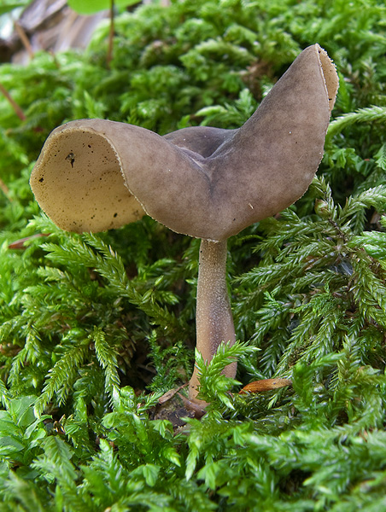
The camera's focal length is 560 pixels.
Based on the photo, the length of the mushroom stem near <213, 308> is estimated at 1 inch.
